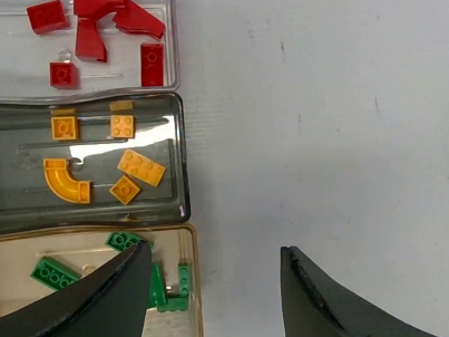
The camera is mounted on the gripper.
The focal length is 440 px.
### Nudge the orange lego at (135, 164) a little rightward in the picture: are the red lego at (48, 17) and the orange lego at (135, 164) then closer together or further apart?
Further apart

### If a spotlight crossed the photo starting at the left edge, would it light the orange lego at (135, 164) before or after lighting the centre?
Before

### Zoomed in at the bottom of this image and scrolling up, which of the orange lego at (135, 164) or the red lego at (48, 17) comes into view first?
The orange lego

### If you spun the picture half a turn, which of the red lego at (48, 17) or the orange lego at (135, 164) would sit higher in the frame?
The orange lego

